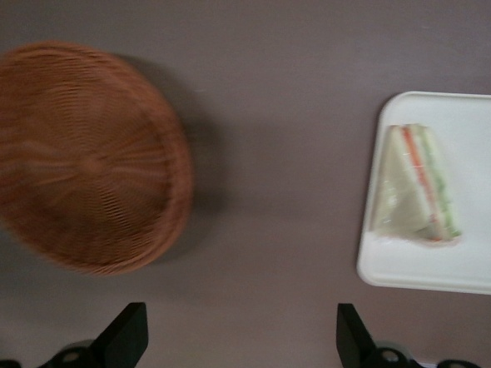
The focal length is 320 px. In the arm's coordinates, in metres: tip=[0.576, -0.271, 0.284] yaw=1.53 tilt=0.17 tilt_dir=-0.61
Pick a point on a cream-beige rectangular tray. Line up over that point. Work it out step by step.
Cream-beige rectangular tray: at (483, 132)
Spot straight below the gripper: (277, 178)
Gap right in the picture ≈ 0.253 m
Gap up in the picture ≈ 0.060 m
Picture right, in the arm's axes = (cos(yaw), sin(yaw)) = (cos(1.53), sin(1.53)) = (0.041, 0.999)
Picture up, in the arm's axes = (-sin(yaw), cos(yaw)) = (-0.999, 0.041)
Move = gap right × picture right + gap up × picture up = 0.253 × (0.041, 0.999) + 0.060 × (-0.999, 0.041) = (-0.050, 0.255) m
Goal = tip + move = (0.576, -0.271) + (-0.050, 0.255) = (0.526, -0.016) m
Distance to move = √((-0.050)² + 0.255²) = 0.260 m
Lined up before the move (within 0.02 m)? 0.260 ≥ 0.02, so no
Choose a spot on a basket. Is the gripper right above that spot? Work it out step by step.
Basket: at (96, 164)
Spot straight below the gripper: (277, 178)
Gap right in the picture ≈ -0.243 m
Gap up in the picture ≈ 0.021 m
Picture right, in the arm's axes = (cos(yaw), sin(yaw)) = (cos(1.53), sin(1.53)) = (0.041, 0.999)
Picture up, in the arm's axes = (-sin(yaw), cos(yaw)) = (-0.999, 0.041)
Move = gap right × picture right + gap up × picture up = -0.243 × (0.041, 0.999) + 0.021 × (-0.999, 0.041) = (-0.031, -0.242) m
Goal = tip + move = (0.576, -0.271) + (-0.031, -0.242) = (0.545, -0.513) m
Distance to move = √((-0.031)² + (-0.242)²) = 0.244 m
Lined up (within 0.02 m)? 0.244 ≥ 0.02, so no
